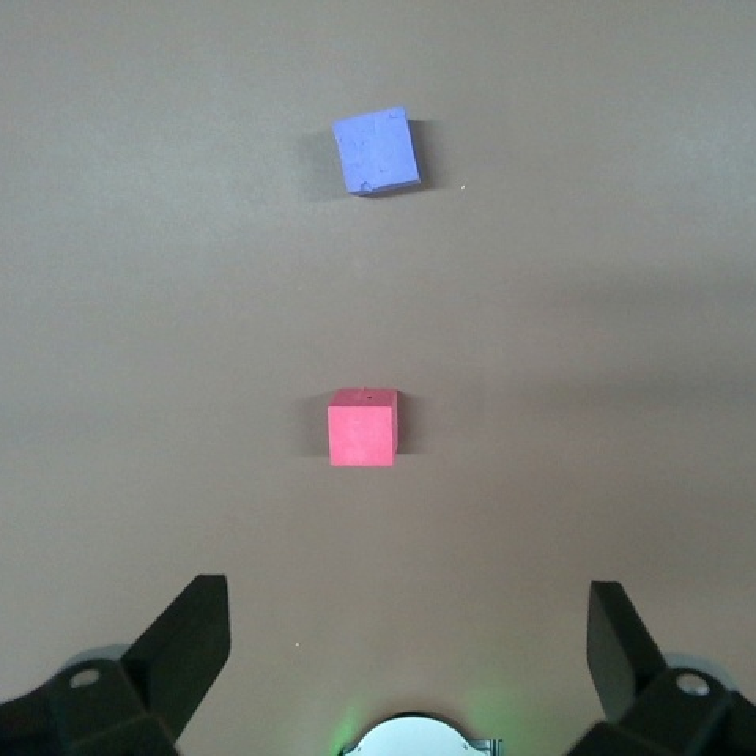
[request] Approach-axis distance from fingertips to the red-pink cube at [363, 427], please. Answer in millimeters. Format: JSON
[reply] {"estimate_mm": 406}
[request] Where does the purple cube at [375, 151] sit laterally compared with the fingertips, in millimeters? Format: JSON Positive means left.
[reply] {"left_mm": 50}
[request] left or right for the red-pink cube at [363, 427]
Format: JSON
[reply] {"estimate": "left"}
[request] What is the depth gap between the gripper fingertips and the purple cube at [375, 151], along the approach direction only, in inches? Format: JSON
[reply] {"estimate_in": 14.4}
